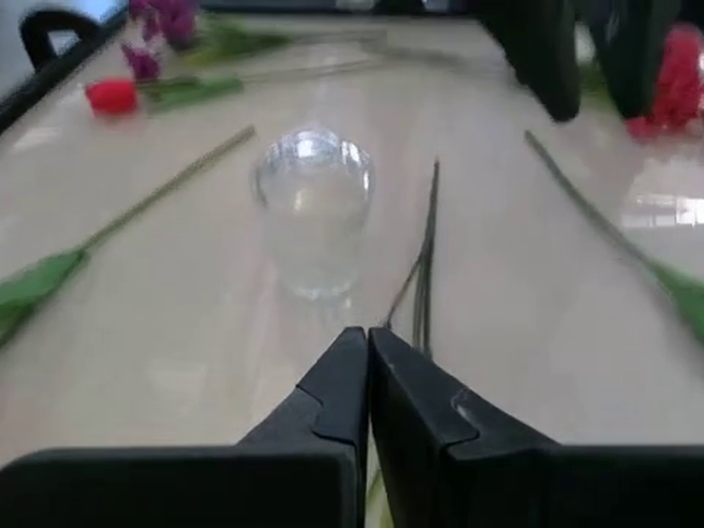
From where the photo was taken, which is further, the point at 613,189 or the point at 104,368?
the point at 613,189

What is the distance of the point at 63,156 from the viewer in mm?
420

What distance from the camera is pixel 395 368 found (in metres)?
0.083

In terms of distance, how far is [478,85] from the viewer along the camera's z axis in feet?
1.663

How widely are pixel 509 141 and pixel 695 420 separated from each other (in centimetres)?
26.6

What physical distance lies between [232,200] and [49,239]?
0.462ft

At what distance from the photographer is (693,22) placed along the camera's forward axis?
23.56 inches

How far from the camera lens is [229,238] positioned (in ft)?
1.130

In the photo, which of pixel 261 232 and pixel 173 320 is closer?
pixel 173 320

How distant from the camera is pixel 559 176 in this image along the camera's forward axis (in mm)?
393

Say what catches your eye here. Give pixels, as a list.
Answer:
- clear glass vase (313, 206)

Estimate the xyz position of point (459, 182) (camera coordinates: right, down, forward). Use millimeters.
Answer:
(86, -66, 390)

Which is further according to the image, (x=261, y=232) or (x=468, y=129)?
(x=468, y=129)

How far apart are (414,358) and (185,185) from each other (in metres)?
0.347

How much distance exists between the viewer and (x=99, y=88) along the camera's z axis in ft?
1.469

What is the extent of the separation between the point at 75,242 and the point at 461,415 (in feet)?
1.163

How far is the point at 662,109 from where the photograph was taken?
0.438m

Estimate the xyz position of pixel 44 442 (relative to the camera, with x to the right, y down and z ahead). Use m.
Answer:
(-0.159, 0.092, 0.233)
